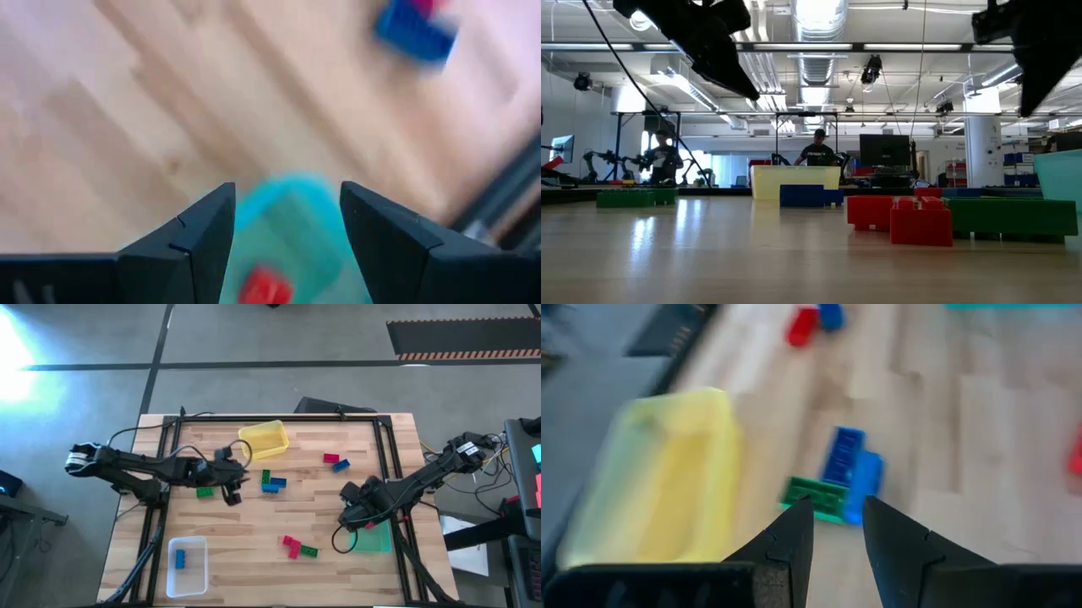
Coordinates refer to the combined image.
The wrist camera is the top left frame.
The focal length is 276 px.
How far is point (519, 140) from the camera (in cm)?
27.7
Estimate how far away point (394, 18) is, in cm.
22.5
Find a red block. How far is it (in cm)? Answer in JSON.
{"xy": [265, 285], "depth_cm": 21.8}
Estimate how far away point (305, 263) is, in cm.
23.7
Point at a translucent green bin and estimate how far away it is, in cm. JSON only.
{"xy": [286, 228], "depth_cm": 23.5}
